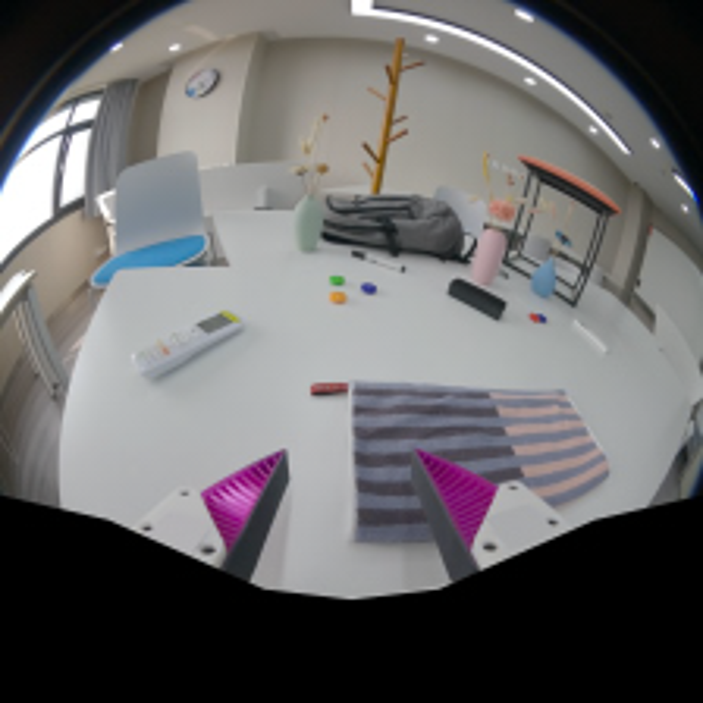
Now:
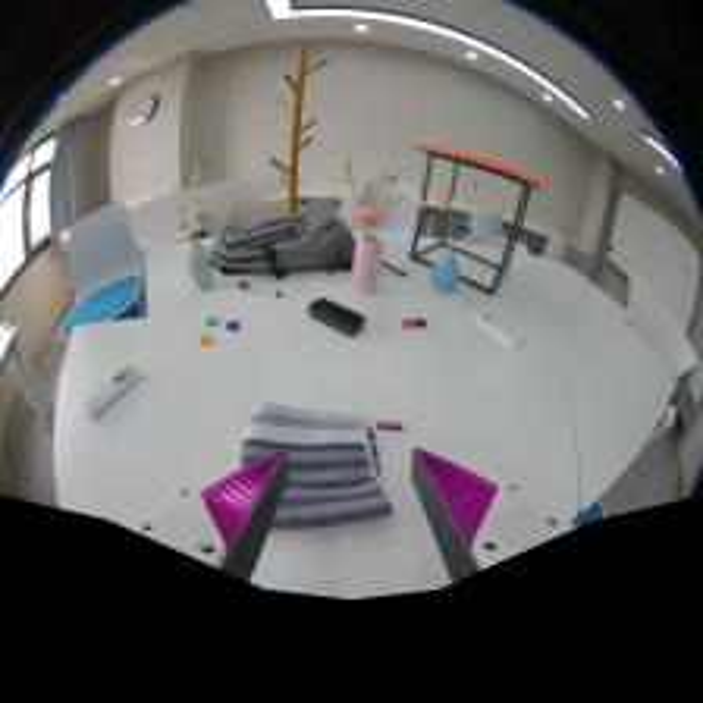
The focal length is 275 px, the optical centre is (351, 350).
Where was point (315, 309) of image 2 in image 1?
[454, 288]
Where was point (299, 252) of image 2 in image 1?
[419, 232]
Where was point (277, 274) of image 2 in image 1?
[393, 251]
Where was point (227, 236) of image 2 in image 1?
[333, 202]
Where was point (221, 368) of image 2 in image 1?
[372, 330]
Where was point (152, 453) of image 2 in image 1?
[290, 436]
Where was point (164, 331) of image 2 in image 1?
[269, 282]
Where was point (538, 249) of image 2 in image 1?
hidden
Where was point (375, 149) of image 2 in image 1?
[435, 159]
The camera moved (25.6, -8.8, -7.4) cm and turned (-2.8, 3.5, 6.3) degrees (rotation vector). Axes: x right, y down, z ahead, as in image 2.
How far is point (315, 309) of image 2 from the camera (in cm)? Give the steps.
In image 1: (454, 288)
Lens distortion: too large to triangulate
Estimated depth ≈ 61.9 cm
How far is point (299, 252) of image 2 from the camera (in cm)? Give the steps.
In image 1: (419, 232)
Lens distortion: too large to triangulate
Estimated depth ≈ 76.2 cm
